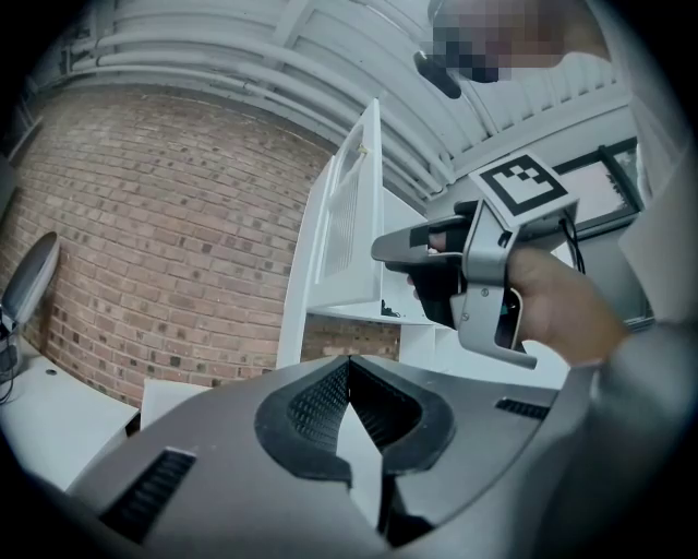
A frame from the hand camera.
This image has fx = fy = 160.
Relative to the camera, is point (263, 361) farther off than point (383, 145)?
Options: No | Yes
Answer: No
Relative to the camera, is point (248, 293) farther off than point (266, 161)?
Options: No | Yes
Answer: No
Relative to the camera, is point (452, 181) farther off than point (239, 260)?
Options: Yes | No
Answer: Yes
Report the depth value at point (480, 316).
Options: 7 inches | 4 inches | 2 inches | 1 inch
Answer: 4 inches
